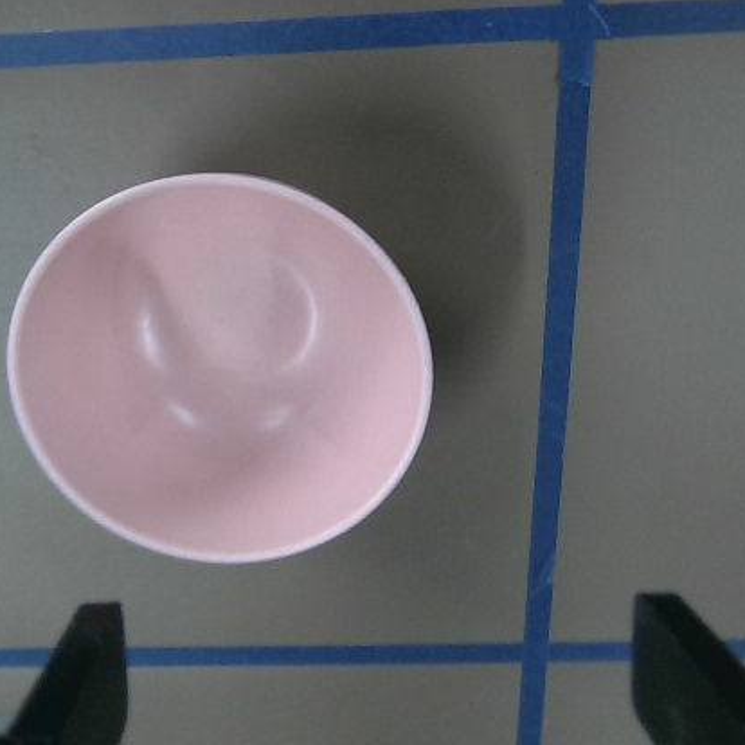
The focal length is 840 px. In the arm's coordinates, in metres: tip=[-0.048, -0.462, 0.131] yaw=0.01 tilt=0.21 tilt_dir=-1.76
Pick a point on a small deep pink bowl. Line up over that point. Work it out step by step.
Small deep pink bowl: pixel (222, 353)
Going straight down, the gripper lands at: (364, 393)
Gap right in the picture ≈ -0.049 m
Gap up in the picture ≈ 0.004 m
Picture right, in the arm's axes = (cos(yaw), sin(yaw)) = (cos(0.01), sin(0.01)) = (1.000, 0.010)
Picture up, in the arm's axes = (-sin(yaw), cos(yaw)) = (-0.010, 1.000)
Move = gap right × picture right + gap up × picture up = -0.049 × (1.000, 0.010) + 0.004 × (-0.010, 1.000) = (-0.049, 0.004) m
New position = tip + move = (-0.048, -0.462) + (-0.049, 0.004) = (-0.097, -0.458) m
Length of the move = √((-0.049)² + 0.004²) = 0.049 m
Lined up already (within 0.02 m)? 0.049 ≥ 0.02, so no
